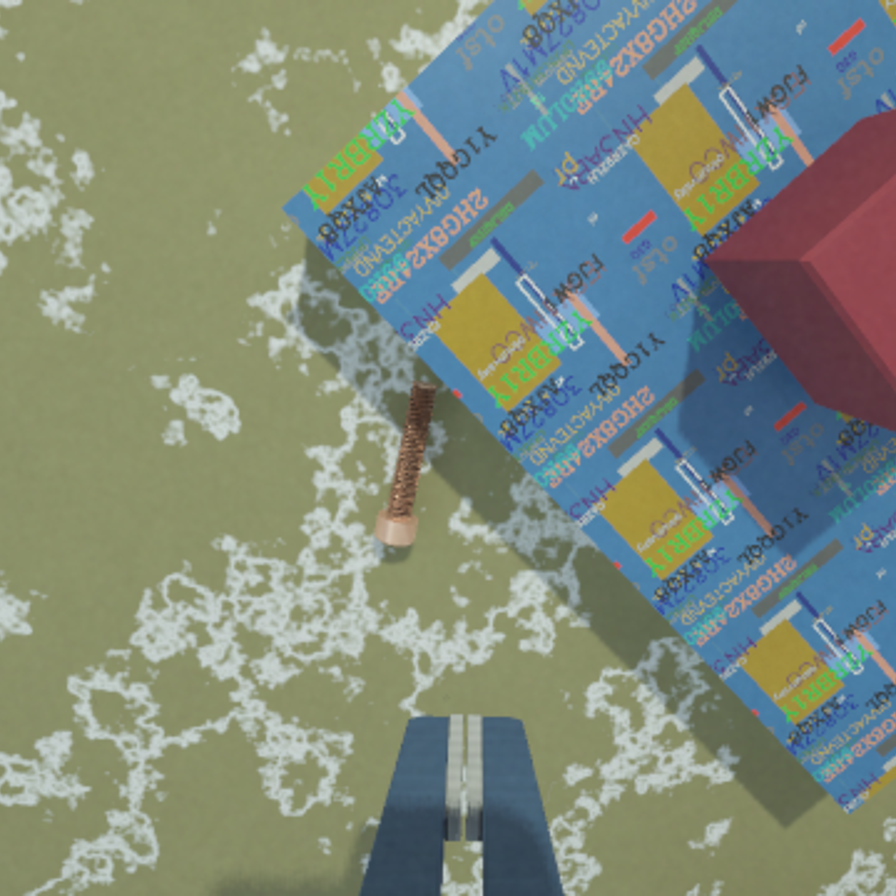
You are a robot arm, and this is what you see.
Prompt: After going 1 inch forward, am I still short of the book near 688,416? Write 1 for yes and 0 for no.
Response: 1

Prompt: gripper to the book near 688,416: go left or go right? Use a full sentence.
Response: From the hand's current position, the book near 688,416 is to the right.

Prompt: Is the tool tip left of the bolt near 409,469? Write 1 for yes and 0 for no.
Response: 0

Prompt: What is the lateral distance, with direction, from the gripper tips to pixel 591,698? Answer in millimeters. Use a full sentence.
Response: To be in line with pixel 591,698, the fingertips should slide 41 millimeters right.

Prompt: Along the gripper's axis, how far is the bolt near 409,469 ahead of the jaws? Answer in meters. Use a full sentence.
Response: The axial distance from the jaws to the bolt near 409,469 is 0.11 meters.

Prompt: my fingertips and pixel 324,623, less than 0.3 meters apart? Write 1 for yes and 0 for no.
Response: 1

